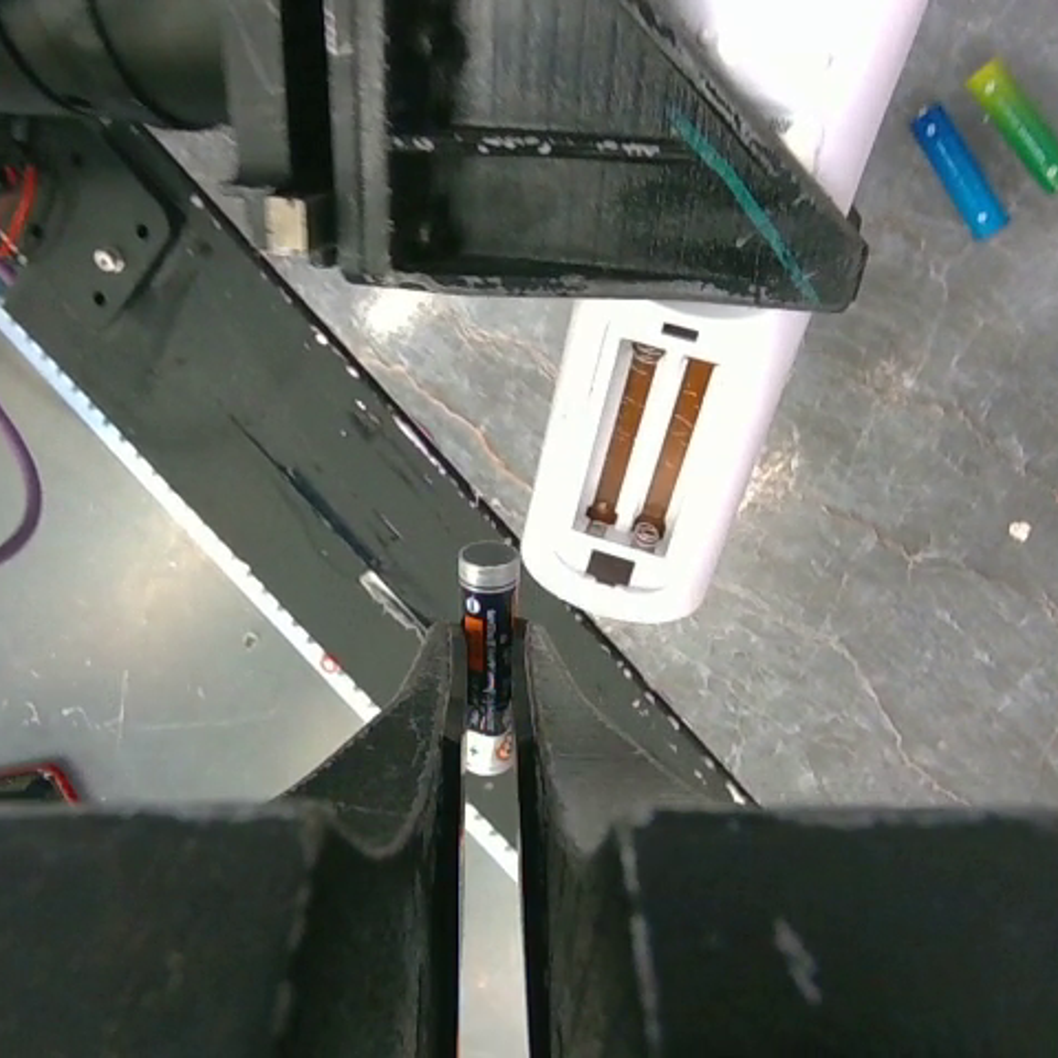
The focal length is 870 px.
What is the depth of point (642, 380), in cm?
17.3
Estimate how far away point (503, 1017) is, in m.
0.48
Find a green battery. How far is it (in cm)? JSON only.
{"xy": [992, 82], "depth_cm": 24.8}
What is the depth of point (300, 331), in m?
0.36
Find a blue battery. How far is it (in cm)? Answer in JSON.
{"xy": [933, 126], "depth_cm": 25.7}
